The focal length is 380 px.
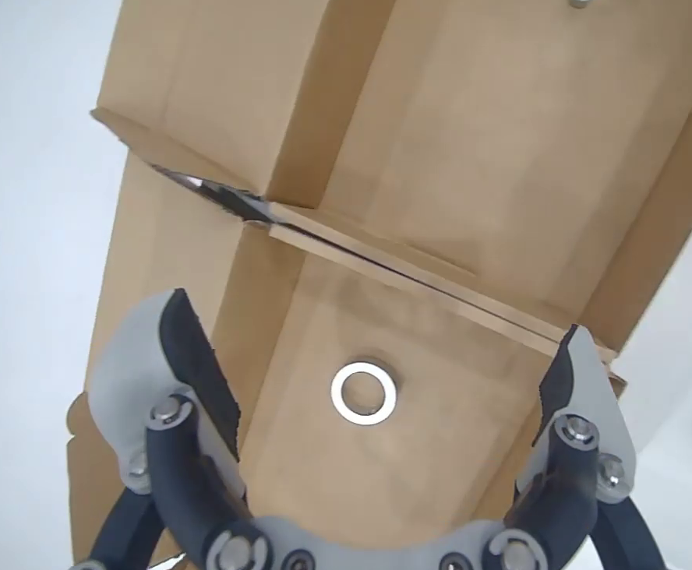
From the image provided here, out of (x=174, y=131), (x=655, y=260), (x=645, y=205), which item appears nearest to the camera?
(x=655, y=260)

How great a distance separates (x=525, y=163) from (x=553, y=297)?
0.091m

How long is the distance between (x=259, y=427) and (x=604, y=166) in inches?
12.91

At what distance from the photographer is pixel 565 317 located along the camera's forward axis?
9.06 inches

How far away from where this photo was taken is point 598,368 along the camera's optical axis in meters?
0.094

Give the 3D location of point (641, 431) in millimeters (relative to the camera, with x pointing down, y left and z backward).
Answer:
(104, -210, -237)

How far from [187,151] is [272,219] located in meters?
0.088

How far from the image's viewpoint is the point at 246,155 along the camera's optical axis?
0.234 meters

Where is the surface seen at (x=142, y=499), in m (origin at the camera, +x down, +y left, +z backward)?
(0.047, 0.045, -0.080)

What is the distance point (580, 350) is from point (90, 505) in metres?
0.440

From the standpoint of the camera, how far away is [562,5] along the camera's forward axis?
22.1cm

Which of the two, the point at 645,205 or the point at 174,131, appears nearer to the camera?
the point at 645,205

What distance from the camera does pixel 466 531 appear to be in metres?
0.060

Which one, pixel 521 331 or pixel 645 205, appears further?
pixel 645 205

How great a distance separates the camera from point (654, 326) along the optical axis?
0.750ft

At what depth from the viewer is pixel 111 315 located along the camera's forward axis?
0.439 metres

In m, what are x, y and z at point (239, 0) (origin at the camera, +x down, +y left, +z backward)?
(-0.183, 0.068, -0.247)

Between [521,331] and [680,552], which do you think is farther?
[680,552]

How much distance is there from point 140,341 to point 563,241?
0.246 meters

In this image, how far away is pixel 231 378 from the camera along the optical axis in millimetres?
282

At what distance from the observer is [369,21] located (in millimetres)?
237

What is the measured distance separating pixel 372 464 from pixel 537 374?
0.490 ft

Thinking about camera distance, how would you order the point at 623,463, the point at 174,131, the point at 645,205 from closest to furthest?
the point at 623,463 → the point at 645,205 → the point at 174,131
